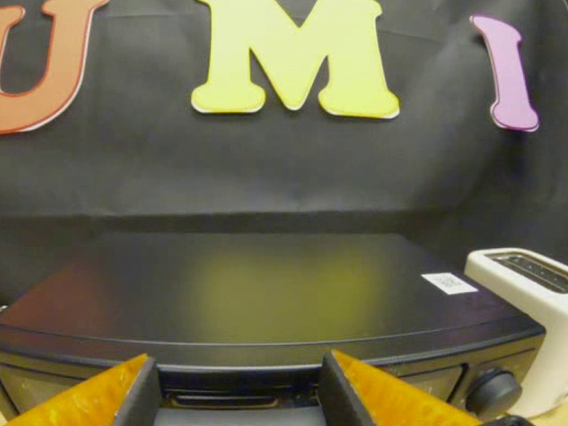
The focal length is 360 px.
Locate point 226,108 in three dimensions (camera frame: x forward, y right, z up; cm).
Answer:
(51.9, -8.2, 18.3)

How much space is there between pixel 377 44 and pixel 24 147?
0.627m

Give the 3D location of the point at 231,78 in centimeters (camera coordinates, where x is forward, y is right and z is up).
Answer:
(52.1, -7.6, 24.2)

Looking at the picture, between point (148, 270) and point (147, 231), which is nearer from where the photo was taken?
point (148, 270)

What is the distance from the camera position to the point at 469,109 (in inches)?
23.61

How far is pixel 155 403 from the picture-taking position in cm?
11.8

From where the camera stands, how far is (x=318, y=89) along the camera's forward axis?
55.2cm

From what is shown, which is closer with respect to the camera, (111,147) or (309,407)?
(309,407)

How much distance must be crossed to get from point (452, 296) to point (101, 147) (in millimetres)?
493

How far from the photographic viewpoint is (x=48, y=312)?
0.524 feet

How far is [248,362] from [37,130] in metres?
0.526

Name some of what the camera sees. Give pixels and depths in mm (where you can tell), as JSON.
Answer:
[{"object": "white slot toaster", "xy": [555, 310]}, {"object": "control knob", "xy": [492, 392], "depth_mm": 155}, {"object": "black toaster oven", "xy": [253, 298], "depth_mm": 205}]

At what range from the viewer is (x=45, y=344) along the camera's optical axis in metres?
0.130

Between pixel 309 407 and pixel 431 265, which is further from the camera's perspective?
pixel 431 265

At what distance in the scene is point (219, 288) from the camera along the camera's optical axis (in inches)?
8.46

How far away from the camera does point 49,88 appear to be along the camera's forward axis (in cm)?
44.7

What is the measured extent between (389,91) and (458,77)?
0.171 m

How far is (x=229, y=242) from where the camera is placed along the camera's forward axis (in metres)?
0.314
